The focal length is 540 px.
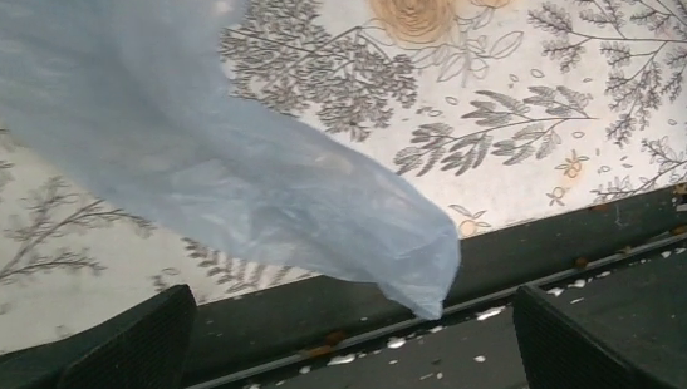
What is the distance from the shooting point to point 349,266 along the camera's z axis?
229 millimetres

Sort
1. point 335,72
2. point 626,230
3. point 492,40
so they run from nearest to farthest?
1. point 335,72
2. point 492,40
3. point 626,230

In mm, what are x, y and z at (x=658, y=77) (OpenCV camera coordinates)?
(164, -61, 277)

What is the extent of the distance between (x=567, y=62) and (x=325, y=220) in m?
0.142

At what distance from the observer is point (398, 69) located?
236 millimetres

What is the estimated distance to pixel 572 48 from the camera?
26.1cm

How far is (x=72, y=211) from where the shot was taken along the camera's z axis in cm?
20.0

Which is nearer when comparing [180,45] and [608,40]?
[180,45]

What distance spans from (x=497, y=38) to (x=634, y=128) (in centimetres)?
9.0

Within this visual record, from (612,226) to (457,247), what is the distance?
9.0cm

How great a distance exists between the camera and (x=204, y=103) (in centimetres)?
21.3

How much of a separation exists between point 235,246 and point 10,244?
79mm

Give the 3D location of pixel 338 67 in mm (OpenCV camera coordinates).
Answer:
(-2, -53, 229)

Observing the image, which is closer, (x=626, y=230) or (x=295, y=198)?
(x=295, y=198)

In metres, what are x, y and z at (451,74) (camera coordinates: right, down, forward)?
(0.049, -0.053, 0.243)

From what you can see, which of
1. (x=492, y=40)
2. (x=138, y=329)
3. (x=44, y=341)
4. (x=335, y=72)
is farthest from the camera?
(x=492, y=40)

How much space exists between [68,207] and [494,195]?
0.177 metres

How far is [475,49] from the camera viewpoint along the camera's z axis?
0.809 ft

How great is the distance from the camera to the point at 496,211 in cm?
24.9

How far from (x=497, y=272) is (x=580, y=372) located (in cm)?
14.9

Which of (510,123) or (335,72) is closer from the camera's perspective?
(335,72)

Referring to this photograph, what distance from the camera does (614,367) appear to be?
0.294ft

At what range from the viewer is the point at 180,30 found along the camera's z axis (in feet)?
0.693
